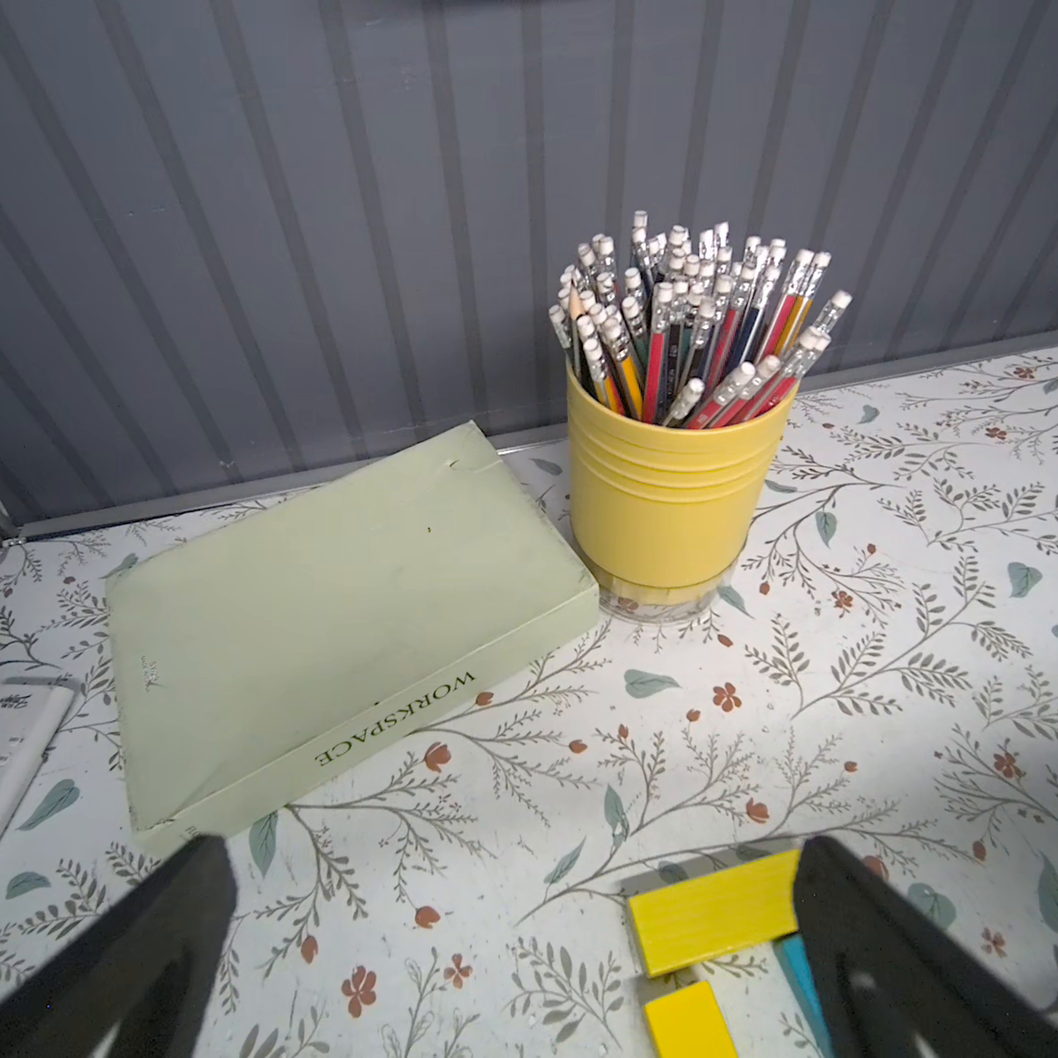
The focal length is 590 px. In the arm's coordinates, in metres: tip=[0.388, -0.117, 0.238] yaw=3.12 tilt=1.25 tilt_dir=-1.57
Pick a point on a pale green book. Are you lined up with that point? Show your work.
Pale green book: at (337, 619)
Where the gripper would land if lowered vertically: (538, 1042)
Error right in the picture: about -0.114 m
Error up in the picture: about 0.182 m
Picture right, in the arm's axes = (cos(yaw), sin(yaw)) = (cos(3.12), sin(3.12)) = (-1.000, 0.022)
Picture up, in the arm's axes = (-sin(yaw), cos(yaw)) = (-0.022, -1.000)
Move = error right * picture right + error up * picture up = -0.114 * (-1.000, 0.022) + 0.182 * (-0.022, -1.000) = (0.110, -0.185) m
Target = tip + move = (0.388, -0.117) + (0.110, -0.185) = (0.498, -0.302) m
Length of the move = sqrt(0.110^2 + (-0.185)^2) = 0.215 m
Lined up (within 0.02 m)? 0.215 >= 0.02, so no
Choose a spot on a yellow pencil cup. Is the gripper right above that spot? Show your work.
Yellow pencil cup: at (666, 490)
Where the gripper would land if lowered vertically: (538, 1042)
Error right in the picture: about 0.072 m
Error up in the picture: about 0.185 m
Picture right, in the arm's axes = (cos(yaw), sin(yaw)) = (cos(3.12), sin(3.12)) = (-1.000, 0.022)
Picture up, in the arm's axes = (-sin(yaw), cos(yaw)) = (-0.022, -1.000)
Move = error right * picture right + error up * picture up = 0.072 * (-1.000, 0.022) + 0.185 * (-0.022, -1.000) = (-0.076, -0.183) m
Target = tip + move = (0.388, -0.117) + (-0.076, -0.183) = (0.312, -0.300) m
Length of the move = sqrt((-0.076)^2 + (-0.183)^2) = 0.198 m
Lined up (within 0.02 m)? 0.198 >= 0.02, so no
